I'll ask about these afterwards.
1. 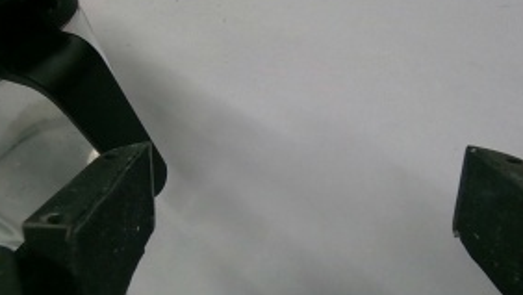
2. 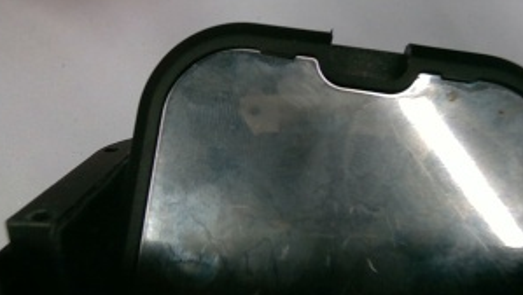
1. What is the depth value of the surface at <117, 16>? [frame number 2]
6 inches
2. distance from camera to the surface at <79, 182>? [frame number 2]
3 inches
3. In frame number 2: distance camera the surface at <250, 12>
6 inches
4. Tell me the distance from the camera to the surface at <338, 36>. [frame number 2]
6 inches
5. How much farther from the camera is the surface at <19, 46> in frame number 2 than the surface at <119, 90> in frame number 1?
2 inches
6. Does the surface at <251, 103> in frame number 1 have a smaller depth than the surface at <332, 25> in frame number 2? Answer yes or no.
no
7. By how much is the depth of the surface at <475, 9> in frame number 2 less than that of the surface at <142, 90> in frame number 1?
2 inches
